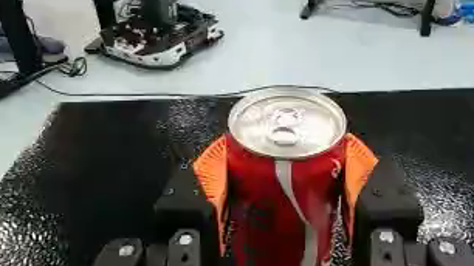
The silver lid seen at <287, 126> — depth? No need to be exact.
0.16 m from the camera.
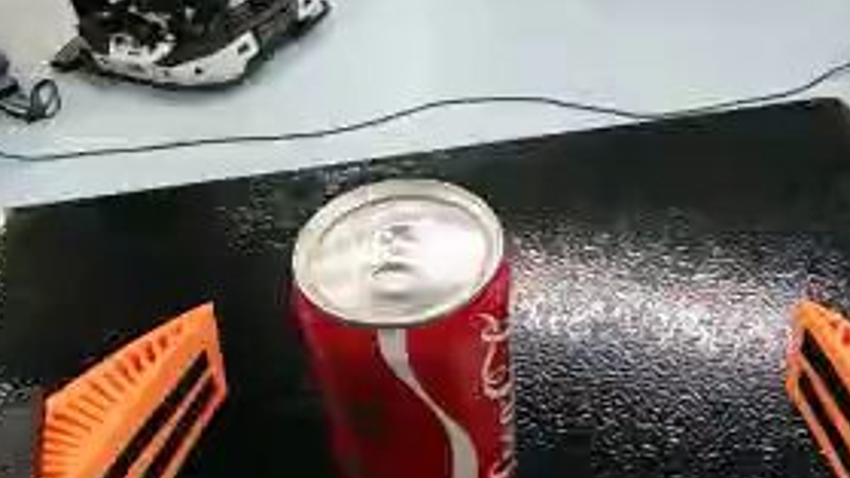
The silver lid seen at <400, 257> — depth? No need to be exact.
0.18 m from the camera.
